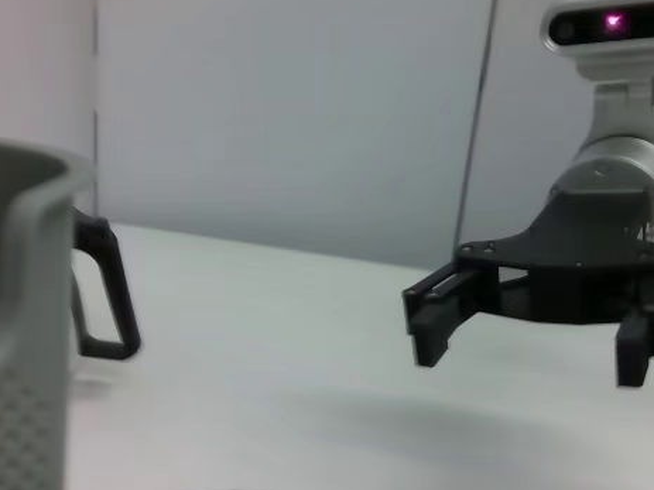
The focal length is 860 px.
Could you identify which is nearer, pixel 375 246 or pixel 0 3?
pixel 0 3

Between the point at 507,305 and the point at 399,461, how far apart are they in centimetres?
16.7

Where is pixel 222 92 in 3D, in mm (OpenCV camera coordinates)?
(-105, -154, 873)

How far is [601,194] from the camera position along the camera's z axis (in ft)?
1.39

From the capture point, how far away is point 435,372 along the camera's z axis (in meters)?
0.62

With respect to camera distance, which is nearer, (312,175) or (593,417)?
(593,417)

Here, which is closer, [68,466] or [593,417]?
[68,466]

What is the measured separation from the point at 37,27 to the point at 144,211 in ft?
0.75

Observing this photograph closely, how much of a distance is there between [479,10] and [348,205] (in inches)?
8.90

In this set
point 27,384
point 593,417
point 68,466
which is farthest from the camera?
point 593,417

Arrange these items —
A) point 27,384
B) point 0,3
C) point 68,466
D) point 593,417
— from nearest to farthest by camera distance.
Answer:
1. point 27,384
2. point 68,466
3. point 593,417
4. point 0,3

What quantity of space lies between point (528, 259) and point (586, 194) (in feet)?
0.27

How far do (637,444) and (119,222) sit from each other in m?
0.58

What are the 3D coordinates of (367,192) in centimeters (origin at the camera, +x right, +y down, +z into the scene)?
(4.2, -5.4, 88.6)

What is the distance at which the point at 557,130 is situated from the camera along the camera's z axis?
2.768ft

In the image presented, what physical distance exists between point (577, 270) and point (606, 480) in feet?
0.70

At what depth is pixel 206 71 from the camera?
2.849 ft

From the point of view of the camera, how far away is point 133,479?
0.46 m

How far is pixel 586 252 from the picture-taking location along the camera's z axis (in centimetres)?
36.2

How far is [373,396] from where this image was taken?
1.896 feet

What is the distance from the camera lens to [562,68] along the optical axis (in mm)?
826

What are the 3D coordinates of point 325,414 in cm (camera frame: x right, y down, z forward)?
(-0.1, 10.9, 54.8)

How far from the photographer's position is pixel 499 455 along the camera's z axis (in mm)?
522
